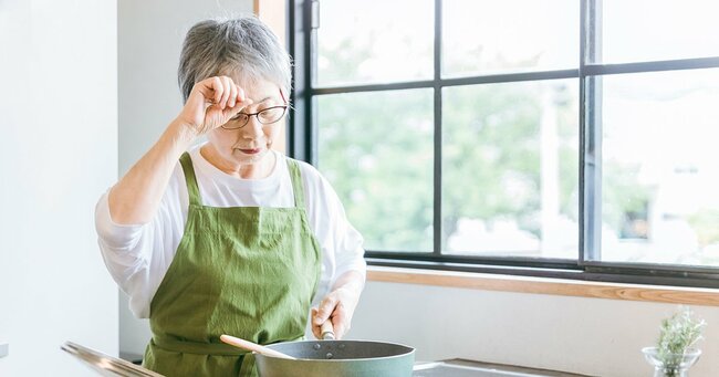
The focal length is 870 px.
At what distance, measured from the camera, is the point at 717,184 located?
2270 mm

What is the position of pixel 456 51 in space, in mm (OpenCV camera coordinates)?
(307, -435, 2756)

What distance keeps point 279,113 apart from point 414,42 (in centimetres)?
140

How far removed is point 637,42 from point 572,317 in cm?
77

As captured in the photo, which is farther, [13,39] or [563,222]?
[563,222]

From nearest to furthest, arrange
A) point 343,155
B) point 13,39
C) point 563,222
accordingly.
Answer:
point 13,39 → point 563,222 → point 343,155

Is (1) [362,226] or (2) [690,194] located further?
(1) [362,226]

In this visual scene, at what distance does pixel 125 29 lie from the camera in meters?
3.16

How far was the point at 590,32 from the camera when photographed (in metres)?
2.44

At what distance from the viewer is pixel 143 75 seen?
3119 mm

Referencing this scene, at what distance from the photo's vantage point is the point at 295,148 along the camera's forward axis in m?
3.05

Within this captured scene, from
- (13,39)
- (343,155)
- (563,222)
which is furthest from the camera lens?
(343,155)

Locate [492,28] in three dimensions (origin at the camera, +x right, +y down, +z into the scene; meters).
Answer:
(0.41, -0.50, 2.69)

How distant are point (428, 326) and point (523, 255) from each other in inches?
14.2

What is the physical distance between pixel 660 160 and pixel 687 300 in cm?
40

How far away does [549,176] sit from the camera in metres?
2.58

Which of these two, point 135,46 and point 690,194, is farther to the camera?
point 135,46

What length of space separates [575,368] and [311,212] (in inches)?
39.7

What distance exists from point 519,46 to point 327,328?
1.41m

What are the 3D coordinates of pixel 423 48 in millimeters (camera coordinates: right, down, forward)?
(208, -459, 2834)

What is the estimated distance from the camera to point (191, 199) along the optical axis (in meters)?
1.59

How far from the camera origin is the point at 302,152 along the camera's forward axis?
3.09 m

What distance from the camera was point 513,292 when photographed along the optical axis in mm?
2445
